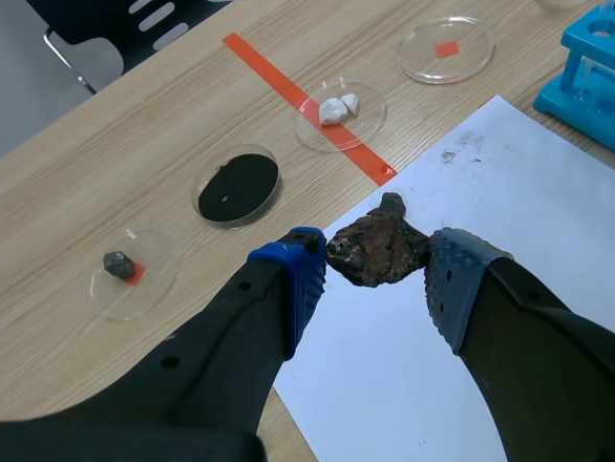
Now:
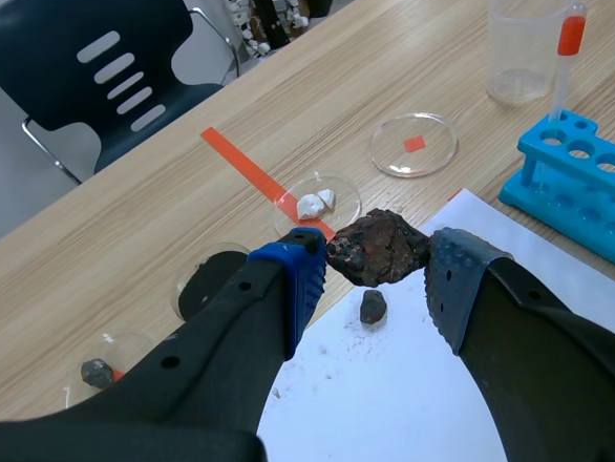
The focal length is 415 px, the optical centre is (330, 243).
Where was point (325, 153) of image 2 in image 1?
[352, 59]
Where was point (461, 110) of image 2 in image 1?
[501, 14]
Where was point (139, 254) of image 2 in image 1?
[159, 157]
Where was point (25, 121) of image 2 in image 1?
[47, 32]
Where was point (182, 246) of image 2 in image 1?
[202, 149]
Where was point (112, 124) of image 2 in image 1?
[134, 42]
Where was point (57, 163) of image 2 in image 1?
[80, 79]
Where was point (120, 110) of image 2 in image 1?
[142, 27]
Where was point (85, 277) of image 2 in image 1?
[107, 178]
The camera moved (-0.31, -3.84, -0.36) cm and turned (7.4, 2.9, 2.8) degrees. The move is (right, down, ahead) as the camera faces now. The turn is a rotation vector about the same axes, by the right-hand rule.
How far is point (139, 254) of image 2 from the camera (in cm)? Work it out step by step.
Match in image 1: (159, 157)
Lens distortion: small
Corrected for the turn = (159, 157) rotated by (-7.4, -2.9, -2.8) degrees = (134, 219)
Disparity in y = 219 - 254 = -35 px
Pixels from centre = 219 - 243 = -24 px
Depth = (focal length × move down - pixels from centre × move ahead) / disparity = (415 × (-3.84) - (-24) × (-0.36)) / (-35) = (-1593.6 - 8.64) / (-35) = -1602.24 / (-35) = 45.8 cm
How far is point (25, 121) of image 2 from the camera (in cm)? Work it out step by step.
Match in image 1: (47, 32)
Lens distortion: small
Corrected for the turn = (47, 32) rotated by (-7.4, -2.9, -2.8) degrees = (23, 103)
Disparity in y = 103 - 121 = -18 px
Pixels from centre = 103 - 243 = -140 px
Depth = (focal length × move down - pixels from centre × move ahead) / disparity = (415 × (-3.84) - (-140) × (-0.36)) / (-18) = (-1593.6 - 50.4) / (-18) = -1644 / (-18) = 91.3 cm
